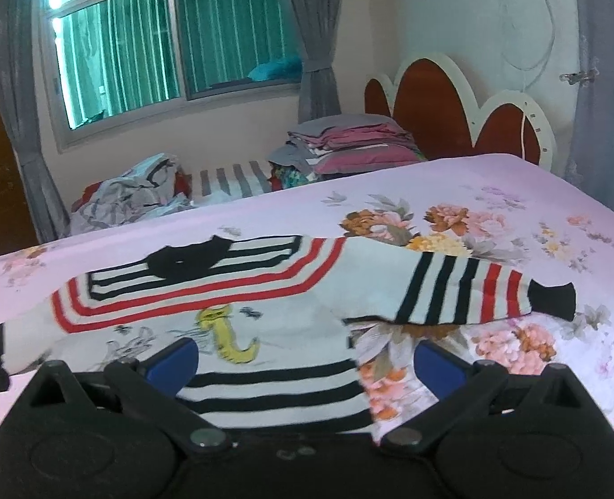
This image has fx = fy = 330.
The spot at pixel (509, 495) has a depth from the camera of 1.3 in.
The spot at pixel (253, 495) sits 1.6 in from the camera.
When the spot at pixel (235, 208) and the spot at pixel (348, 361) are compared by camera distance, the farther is the spot at pixel (235, 208).
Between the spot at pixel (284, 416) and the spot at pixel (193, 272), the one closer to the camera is the spot at pixel (284, 416).
